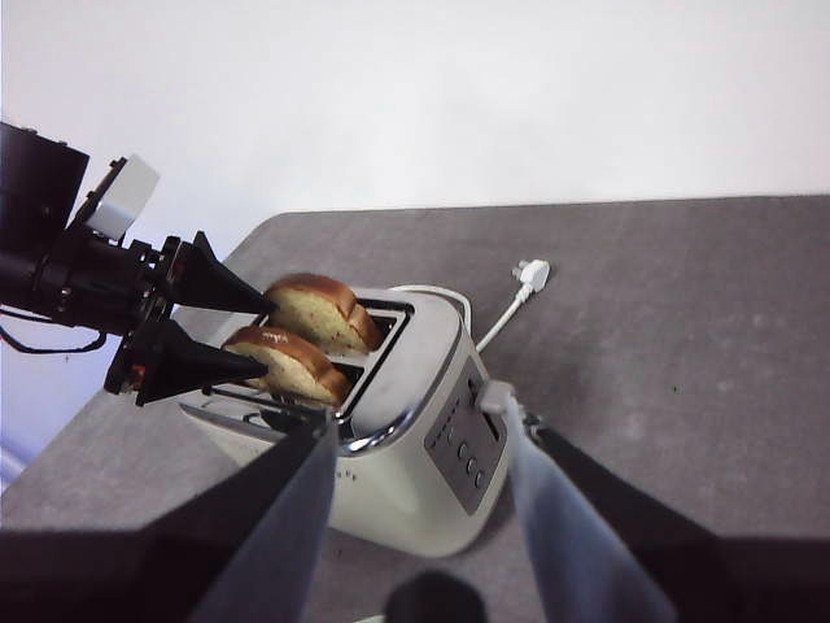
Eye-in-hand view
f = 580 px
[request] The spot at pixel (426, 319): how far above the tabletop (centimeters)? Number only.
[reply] 17.8
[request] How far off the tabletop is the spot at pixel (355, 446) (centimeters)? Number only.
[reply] 17.5
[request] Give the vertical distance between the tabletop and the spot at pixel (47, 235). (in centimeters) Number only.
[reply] 35.8
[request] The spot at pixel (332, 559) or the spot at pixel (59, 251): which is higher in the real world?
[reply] spot at pixel (59, 251)
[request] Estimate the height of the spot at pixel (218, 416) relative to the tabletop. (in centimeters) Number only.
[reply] 17.5
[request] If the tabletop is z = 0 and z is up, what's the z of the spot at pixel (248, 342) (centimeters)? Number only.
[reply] 22.0
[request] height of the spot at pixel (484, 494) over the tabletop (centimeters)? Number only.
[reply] 4.2
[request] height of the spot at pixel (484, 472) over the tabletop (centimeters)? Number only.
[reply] 5.8
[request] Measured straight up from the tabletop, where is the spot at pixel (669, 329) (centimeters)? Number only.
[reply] 0.0
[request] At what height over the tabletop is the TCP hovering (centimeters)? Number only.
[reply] 36.3
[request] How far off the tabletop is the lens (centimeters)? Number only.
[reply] 46.4
